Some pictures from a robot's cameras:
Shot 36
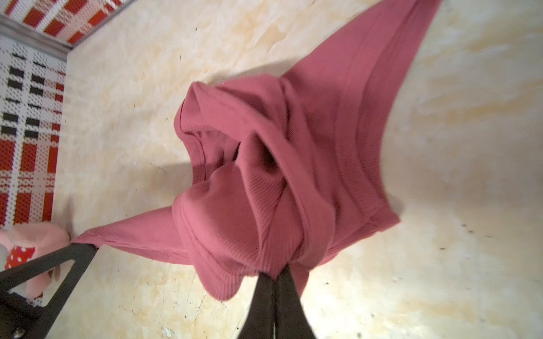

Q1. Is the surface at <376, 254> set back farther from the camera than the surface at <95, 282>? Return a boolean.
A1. False

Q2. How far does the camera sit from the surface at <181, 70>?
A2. Approx. 31.3cm

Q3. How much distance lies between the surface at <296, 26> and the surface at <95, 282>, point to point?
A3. Approx. 51.4cm

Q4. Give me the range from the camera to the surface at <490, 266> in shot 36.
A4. Approx. 13.9cm

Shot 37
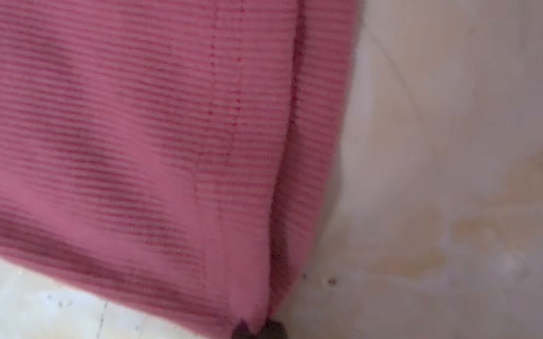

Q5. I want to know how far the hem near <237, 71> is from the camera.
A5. Approx. 8.1cm

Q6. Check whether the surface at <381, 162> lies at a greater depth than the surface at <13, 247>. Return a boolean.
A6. False

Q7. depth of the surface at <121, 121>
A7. Approx. 8.9cm

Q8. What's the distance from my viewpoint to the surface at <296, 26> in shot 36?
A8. Approx. 23.0cm

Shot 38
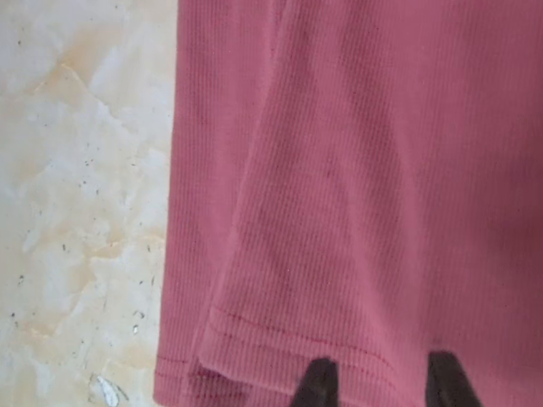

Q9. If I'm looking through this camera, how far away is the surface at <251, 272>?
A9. Approx. 17.3cm

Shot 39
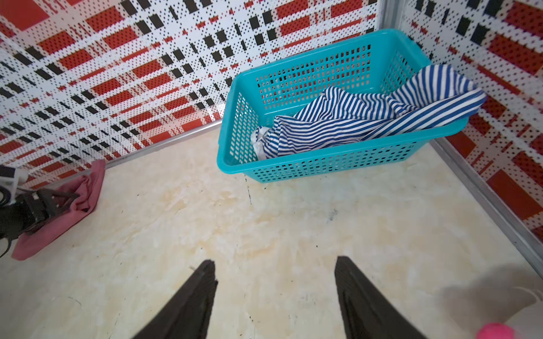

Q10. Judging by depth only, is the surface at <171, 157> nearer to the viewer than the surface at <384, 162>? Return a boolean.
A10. False

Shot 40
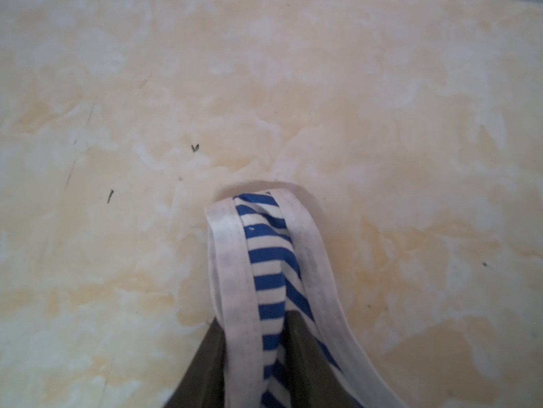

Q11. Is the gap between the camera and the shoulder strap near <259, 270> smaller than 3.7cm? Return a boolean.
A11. False

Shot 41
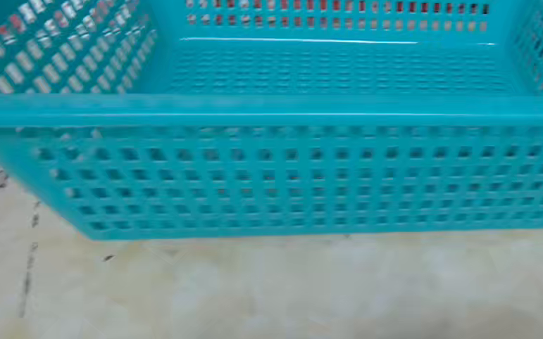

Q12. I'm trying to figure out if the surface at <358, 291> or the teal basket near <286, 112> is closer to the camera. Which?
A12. The teal basket near <286, 112>

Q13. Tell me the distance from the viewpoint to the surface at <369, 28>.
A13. Approx. 40.7cm

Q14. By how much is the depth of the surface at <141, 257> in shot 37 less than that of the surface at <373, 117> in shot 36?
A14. 7.5cm

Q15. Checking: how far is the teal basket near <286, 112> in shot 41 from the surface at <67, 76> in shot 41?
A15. Approx. 17.3cm

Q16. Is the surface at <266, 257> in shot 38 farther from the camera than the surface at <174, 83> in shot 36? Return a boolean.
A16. False

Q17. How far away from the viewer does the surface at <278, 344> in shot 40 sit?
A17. Approx. 8.4cm

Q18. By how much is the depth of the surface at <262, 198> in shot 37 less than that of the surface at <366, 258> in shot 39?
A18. 19.3cm

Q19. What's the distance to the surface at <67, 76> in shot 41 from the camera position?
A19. Approx. 30.0cm

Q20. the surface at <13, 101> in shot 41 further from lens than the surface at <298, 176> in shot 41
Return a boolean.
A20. False

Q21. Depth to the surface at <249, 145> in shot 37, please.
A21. Approx. 8.6cm

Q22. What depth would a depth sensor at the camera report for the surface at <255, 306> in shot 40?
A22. Approx. 8.2cm

